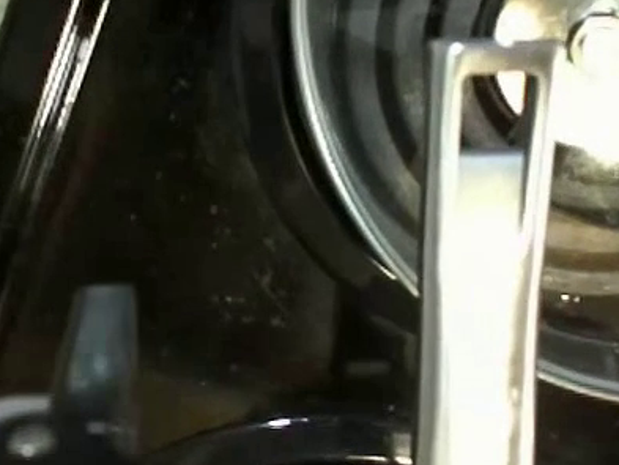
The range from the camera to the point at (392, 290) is 327 millimeters.
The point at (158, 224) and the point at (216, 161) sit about 24 millimeters from each other.
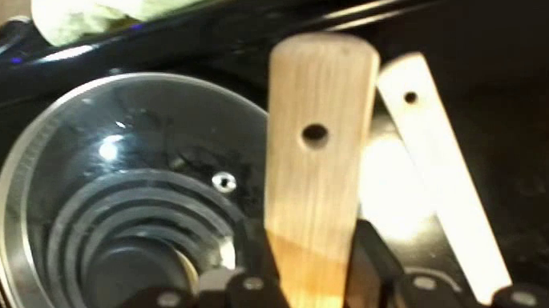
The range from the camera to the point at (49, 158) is 337 millimeters.
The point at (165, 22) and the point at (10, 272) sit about 177 millimeters from each other.
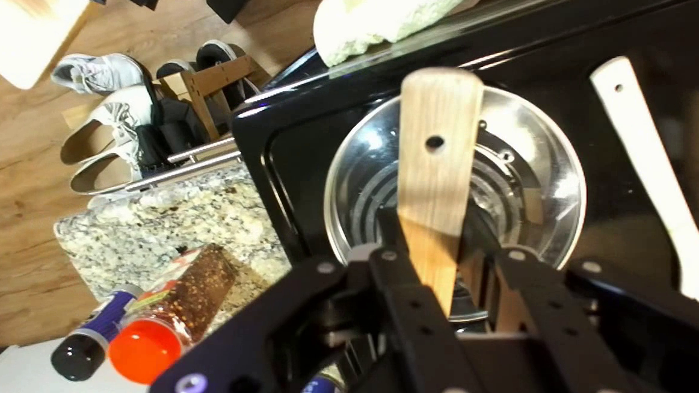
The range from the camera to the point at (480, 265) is 143 millimeters.
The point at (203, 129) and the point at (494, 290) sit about 811 millimeters from each other.
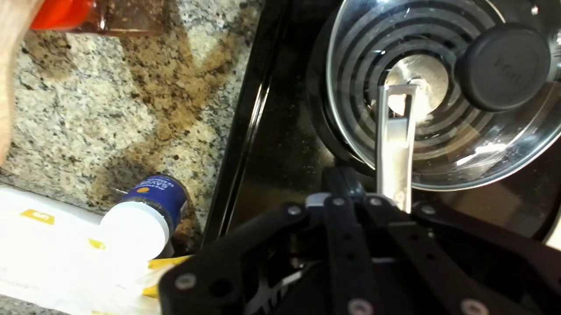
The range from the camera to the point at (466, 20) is 254 millimeters.
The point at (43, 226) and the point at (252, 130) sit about 270 millimeters from each other.
